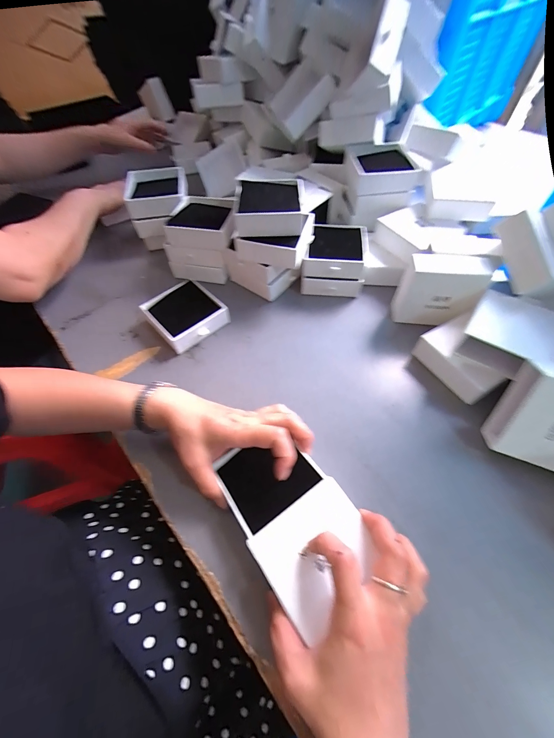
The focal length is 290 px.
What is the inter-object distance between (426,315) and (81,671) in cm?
49.0

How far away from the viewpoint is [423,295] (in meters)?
0.386

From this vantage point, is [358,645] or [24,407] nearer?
[358,645]

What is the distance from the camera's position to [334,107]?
1.489ft

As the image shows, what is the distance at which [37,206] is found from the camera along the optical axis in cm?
51.2

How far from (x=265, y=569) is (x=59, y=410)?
0.799 ft

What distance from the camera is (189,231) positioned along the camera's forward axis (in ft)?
1.326

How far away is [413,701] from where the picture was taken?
0.229 metres

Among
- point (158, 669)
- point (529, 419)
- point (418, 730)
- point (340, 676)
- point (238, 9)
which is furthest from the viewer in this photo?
point (238, 9)

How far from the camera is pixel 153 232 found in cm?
49.4

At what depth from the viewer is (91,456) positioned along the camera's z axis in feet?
2.650

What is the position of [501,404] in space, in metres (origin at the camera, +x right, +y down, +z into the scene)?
(0.244, 0.039, 0.316)

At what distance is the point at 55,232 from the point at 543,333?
62.8 cm

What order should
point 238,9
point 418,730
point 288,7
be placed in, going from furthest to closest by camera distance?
1. point 238,9
2. point 288,7
3. point 418,730

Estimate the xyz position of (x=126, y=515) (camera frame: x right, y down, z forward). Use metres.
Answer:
(-0.186, 0.180, 0.358)

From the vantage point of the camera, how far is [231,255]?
0.435m

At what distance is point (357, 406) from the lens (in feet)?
1.183

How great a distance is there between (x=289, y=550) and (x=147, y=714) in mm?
172

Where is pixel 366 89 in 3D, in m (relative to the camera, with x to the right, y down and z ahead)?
(0.124, -0.388, 0.403)

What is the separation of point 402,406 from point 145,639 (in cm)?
34.8

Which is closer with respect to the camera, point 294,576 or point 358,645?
point 358,645

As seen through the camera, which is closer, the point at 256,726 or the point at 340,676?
the point at 340,676

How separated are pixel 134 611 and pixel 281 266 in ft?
1.370
